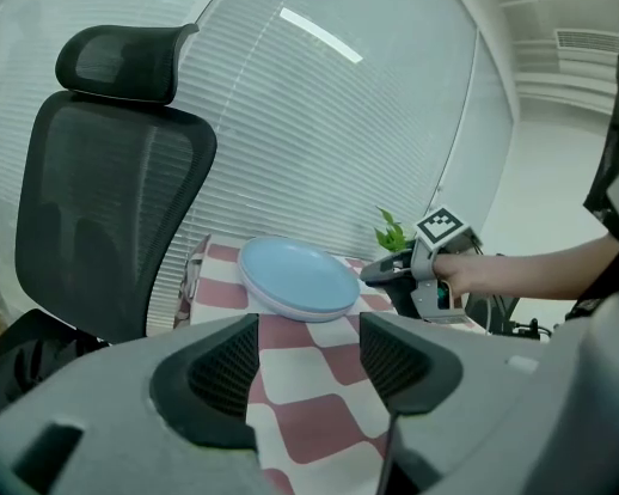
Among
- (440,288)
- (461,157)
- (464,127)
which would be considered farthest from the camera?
(461,157)

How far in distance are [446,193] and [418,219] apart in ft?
0.77

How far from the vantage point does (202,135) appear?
23.3 cm

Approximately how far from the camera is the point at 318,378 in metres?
0.21

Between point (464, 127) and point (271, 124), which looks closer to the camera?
point (271, 124)

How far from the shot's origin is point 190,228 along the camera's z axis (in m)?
0.46

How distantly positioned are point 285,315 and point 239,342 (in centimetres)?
21.5

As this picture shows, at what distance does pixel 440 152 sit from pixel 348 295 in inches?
33.02

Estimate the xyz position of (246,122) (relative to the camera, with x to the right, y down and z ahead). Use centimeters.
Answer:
(-16.4, -31.9, 38.6)

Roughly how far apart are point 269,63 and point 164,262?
2.111ft

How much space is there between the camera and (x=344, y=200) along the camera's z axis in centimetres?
61.1

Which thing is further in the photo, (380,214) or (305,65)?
(380,214)

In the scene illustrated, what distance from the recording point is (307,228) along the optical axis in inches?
24.01

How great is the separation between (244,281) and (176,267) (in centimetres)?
36.8

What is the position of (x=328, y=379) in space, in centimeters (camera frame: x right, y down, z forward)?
(2.3, 17.5, 21.3)

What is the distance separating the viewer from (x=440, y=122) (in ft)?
1.97

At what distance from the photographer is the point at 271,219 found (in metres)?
0.55

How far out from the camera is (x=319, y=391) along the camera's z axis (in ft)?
0.63

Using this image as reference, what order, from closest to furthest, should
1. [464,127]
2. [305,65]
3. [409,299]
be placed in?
[409,299], [305,65], [464,127]

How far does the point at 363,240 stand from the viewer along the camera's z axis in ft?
2.43

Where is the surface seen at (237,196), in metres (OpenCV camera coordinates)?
(-0.204, -0.140, 0.473)

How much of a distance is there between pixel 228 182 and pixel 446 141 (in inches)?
38.62

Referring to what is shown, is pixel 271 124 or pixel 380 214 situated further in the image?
pixel 380 214
